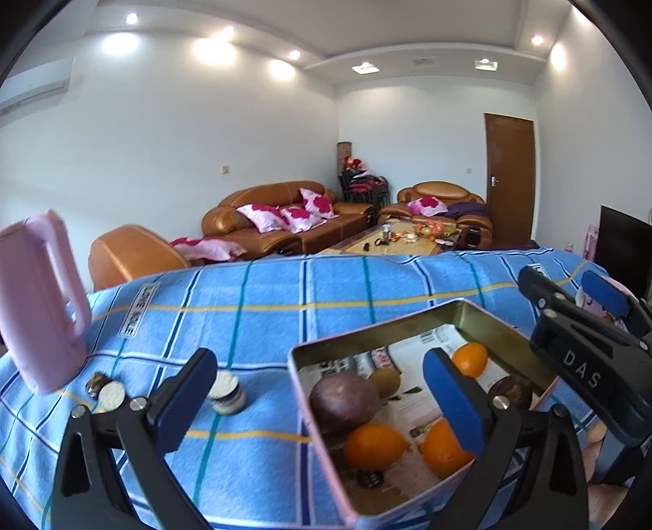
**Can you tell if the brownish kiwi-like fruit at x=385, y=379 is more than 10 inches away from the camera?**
No

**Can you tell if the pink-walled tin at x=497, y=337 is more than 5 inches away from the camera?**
Yes

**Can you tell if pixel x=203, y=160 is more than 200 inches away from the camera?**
No

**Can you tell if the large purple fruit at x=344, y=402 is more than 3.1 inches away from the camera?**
Yes

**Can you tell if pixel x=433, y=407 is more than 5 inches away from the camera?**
Yes

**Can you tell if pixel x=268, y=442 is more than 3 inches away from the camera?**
Yes

